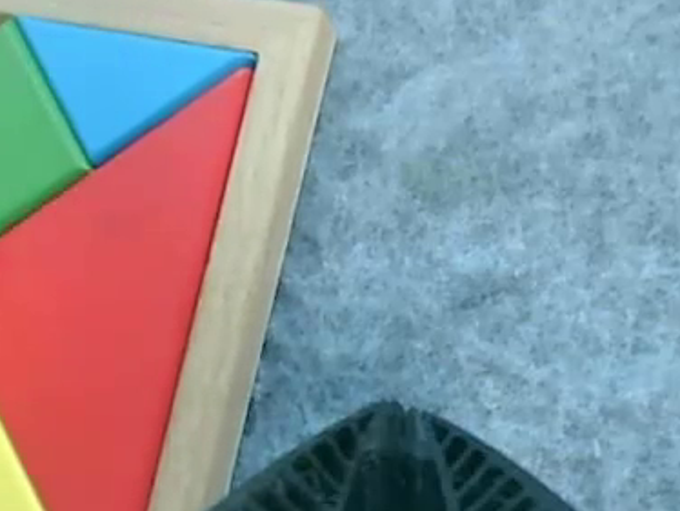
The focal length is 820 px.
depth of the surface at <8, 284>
14.9 cm
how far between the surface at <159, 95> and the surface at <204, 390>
5.1 cm
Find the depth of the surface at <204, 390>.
13.8 cm
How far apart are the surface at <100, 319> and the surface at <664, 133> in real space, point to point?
9.9 cm
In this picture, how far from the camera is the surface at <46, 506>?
14.1 cm
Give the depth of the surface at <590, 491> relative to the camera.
12.6 cm
